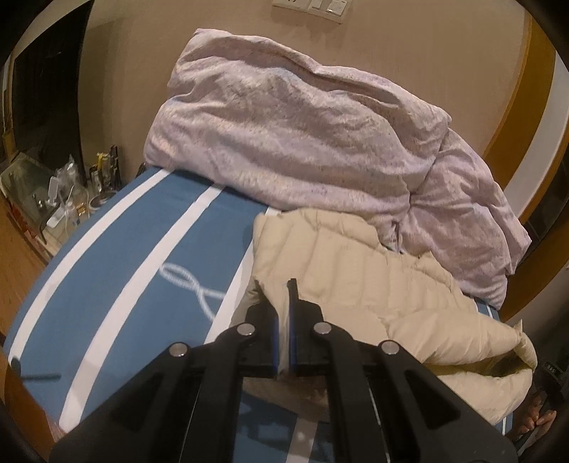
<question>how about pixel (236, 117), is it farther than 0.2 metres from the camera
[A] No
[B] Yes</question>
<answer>[B]</answer>
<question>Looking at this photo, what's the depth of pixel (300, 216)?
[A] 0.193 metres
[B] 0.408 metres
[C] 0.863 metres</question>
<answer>[B]</answer>
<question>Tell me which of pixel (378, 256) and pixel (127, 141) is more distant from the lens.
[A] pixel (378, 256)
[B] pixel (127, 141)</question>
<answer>[B]</answer>
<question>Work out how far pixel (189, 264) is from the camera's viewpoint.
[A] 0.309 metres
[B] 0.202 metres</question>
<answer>[A]</answer>
